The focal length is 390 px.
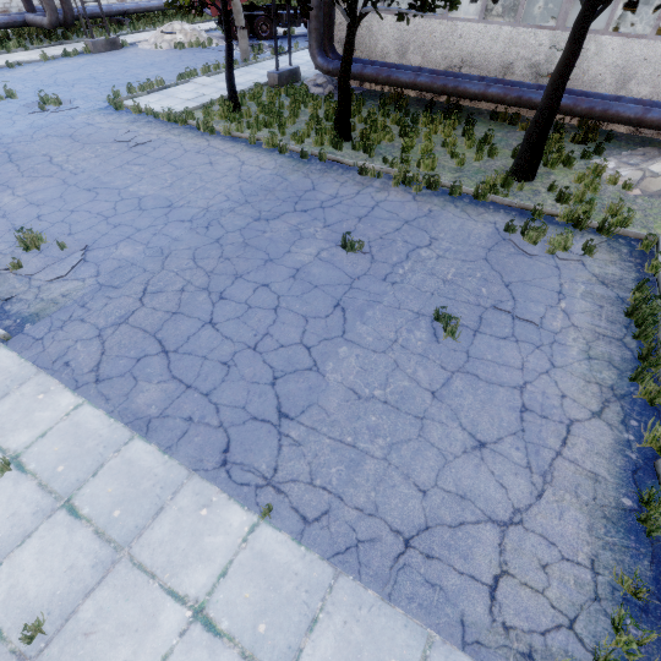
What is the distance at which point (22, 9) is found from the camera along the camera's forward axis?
2505 centimetres

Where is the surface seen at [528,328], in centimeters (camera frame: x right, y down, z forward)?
(334, -5, 660)

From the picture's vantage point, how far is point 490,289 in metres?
7.31

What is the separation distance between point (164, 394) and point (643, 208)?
11.7 metres

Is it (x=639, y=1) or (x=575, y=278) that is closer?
(x=575, y=278)

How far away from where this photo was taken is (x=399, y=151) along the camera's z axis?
1196cm

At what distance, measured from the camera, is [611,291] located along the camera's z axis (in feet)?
24.0

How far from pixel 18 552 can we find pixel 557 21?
18.7 m

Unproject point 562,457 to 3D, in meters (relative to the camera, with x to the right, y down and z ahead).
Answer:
(2.93, 1.58, 5.01)

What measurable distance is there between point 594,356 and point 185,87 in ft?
60.2

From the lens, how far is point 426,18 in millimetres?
14330

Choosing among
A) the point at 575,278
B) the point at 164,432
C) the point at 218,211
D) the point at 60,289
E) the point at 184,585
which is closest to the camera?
the point at 184,585

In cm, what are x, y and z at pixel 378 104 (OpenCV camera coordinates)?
(194, -915, 1535)

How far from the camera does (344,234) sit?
28.0ft

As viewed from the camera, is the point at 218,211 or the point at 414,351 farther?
the point at 218,211

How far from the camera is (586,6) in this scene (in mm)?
8012

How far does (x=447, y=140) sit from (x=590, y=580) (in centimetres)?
1198

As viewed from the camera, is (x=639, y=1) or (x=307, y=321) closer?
(x=307, y=321)

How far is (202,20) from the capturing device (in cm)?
2929

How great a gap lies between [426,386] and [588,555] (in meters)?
2.54

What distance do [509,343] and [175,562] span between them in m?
5.46

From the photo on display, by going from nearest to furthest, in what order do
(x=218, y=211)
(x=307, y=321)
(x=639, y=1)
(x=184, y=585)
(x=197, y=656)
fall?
(x=197, y=656)
(x=184, y=585)
(x=307, y=321)
(x=218, y=211)
(x=639, y=1)

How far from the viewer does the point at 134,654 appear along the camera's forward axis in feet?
12.0
